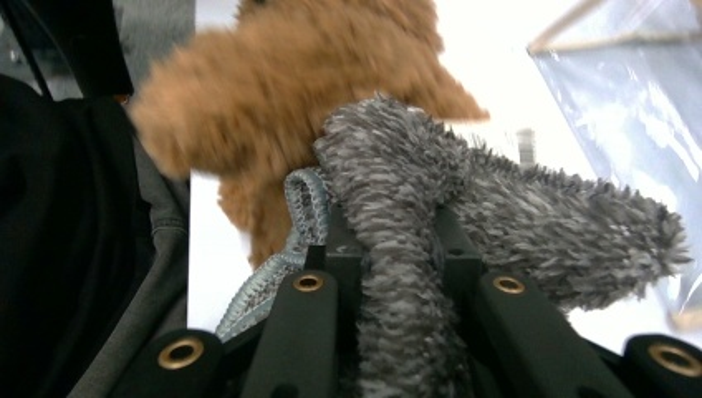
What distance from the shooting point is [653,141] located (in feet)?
0.944

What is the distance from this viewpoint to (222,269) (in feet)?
0.709

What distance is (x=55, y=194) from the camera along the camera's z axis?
0.880 ft

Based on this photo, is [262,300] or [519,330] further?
[262,300]

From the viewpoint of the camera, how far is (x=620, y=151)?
281mm

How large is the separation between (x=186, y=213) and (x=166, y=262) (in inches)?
2.11

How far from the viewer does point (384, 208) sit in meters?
0.085

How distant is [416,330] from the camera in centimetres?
6.9

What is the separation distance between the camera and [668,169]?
275 millimetres

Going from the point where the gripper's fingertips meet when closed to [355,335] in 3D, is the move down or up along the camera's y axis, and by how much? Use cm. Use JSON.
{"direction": "down", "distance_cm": 2.1}

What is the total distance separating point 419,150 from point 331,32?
7.6 cm

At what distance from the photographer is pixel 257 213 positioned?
0.484ft

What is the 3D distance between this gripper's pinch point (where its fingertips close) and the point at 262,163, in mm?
49

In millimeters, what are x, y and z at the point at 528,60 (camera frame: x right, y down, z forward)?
(161, -125, 323)

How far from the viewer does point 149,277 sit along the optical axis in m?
0.306

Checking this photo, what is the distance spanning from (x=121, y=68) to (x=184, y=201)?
25.2 centimetres

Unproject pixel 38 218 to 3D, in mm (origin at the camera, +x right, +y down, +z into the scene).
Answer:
(-222, 14, 255)

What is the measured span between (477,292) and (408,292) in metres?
0.013

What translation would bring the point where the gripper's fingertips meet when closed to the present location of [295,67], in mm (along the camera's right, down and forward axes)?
(-29, -55, 20)

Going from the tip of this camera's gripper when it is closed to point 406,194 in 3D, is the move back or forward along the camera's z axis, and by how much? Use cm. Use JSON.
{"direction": "back", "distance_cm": 2.5}

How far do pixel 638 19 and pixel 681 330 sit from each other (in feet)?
1.018

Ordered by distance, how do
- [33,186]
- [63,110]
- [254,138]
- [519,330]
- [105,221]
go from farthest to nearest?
[63,110]
[105,221]
[33,186]
[254,138]
[519,330]

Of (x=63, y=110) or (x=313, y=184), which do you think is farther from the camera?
(x=63, y=110)

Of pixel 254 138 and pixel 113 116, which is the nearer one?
pixel 254 138

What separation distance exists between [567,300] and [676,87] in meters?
0.354

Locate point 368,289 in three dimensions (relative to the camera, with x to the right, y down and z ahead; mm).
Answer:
(4, 19, 74)

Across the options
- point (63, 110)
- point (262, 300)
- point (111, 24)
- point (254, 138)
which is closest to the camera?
point (262, 300)
